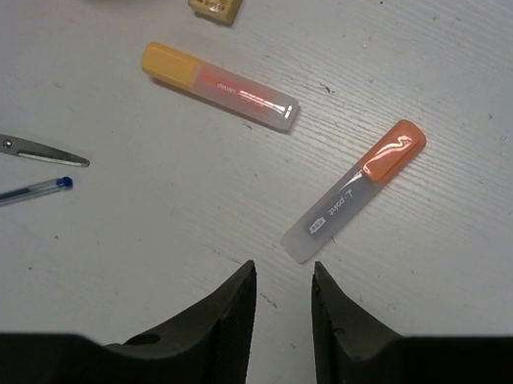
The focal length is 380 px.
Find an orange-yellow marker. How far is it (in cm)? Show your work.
Pixel: (402, 143)
Endpoints: (289, 253), (418, 128)
Size in the image = sqrt((418 - 289)**2 + (253 - 128)**2) = 180 px
True size ~ 11.8 cm
Depth = focal length * true size / size in the image = 380 * 11.8 / 180 = 24.9 cm
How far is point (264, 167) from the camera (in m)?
0.273
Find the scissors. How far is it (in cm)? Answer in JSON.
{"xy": [7, 144], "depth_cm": 30.5}
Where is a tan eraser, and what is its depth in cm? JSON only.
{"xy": [215, 2], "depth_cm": 26.6}
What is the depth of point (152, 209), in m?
0.287
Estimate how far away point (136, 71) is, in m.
0.289
